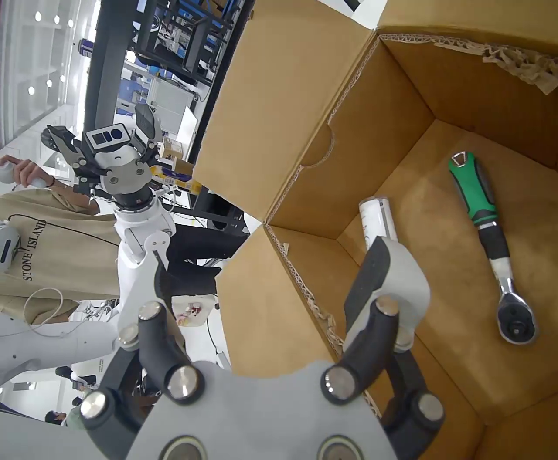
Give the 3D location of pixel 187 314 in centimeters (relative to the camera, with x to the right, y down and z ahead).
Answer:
(-52.0, 51.5, 125.5)

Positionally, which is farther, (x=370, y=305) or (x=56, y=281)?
(x=56, y=281)

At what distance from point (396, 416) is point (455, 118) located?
311 mm

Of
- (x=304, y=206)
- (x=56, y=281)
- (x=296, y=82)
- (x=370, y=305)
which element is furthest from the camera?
(x=56, y=281)

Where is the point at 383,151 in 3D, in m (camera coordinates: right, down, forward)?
(0.151, -0.105, 0.280)

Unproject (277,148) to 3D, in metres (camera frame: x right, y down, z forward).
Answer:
(0.005, -0.096, 0.252)

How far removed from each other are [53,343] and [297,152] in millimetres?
559

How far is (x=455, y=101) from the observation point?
19.8 cm

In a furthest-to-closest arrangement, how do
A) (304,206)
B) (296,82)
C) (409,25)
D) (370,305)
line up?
(304,206) > (296,82) > (409,25) > (370,305)

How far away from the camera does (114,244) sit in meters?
0.73

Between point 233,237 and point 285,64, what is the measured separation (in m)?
1.01

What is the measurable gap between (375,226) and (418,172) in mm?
95

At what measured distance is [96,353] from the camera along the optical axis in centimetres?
42.2

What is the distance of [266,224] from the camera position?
299mm

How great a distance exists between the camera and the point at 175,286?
3.100ft

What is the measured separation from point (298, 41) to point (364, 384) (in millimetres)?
270

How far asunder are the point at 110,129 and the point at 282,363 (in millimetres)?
445

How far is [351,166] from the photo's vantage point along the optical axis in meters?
0.28

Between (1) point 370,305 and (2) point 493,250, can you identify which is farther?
(2) point 493,250

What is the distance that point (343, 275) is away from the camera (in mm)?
290

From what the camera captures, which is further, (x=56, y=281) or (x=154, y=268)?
(x=56, y=281)

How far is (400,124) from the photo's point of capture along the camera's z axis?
260mm

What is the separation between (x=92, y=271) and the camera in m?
0.69
